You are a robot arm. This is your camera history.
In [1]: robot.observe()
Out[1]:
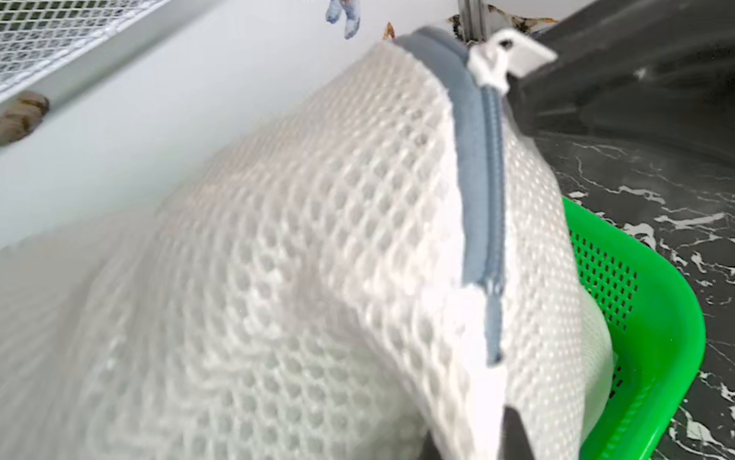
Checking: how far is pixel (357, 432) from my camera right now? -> roughly 9.3cm
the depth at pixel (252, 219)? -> roughly 9.9cm
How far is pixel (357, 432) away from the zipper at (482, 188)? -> roughly 4.3cm
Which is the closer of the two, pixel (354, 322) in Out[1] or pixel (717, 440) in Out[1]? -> pixel (354, 322) in Out[1]
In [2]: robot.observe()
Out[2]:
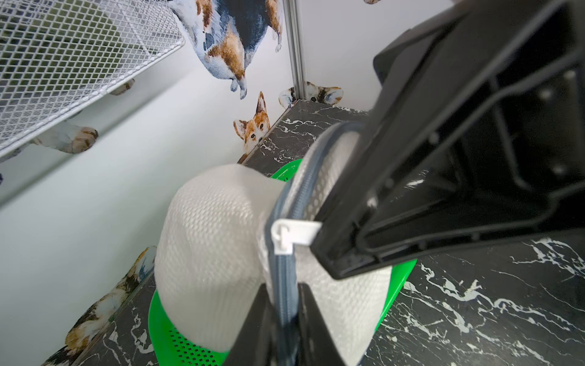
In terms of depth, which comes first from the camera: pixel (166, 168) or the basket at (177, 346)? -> the basket at (177, 346)
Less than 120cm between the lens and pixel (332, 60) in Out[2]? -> yes
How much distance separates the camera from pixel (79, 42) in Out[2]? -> roughly 19.7cm
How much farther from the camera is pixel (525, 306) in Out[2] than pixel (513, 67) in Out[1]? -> 20.8cm
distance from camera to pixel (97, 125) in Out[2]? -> roughly 31.6cm
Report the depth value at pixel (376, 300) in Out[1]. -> roughly 8.6cm
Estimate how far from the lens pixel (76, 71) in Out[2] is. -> roughly 20.3cm
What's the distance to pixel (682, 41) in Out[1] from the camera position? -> roughly 8.6cm
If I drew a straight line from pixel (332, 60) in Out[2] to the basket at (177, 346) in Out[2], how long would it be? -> roughly 73.8cm
